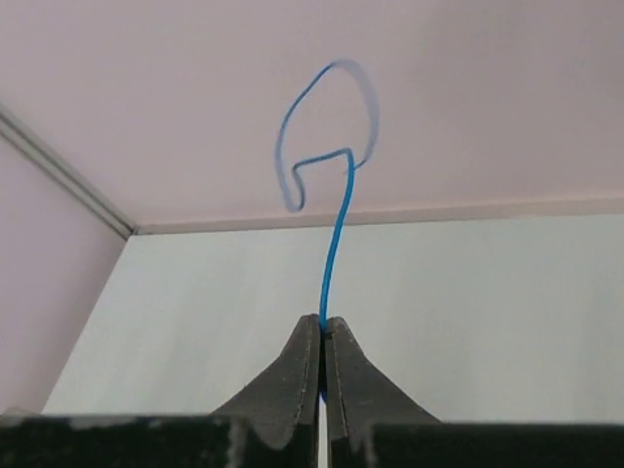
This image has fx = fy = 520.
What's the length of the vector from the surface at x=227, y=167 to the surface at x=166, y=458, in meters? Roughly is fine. About 0.77 meters, straight-line.
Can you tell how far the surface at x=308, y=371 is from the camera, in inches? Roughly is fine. 4 inches, roughly.
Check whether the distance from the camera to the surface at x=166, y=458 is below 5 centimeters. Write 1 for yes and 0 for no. 1
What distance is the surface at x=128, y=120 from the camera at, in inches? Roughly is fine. Roughly 30 inches from the viewpoint.
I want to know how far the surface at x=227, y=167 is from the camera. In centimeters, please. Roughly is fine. It's roughly 79 centimeters from the lens.
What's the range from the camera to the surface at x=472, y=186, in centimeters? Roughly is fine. Roughly 67 centimeters.
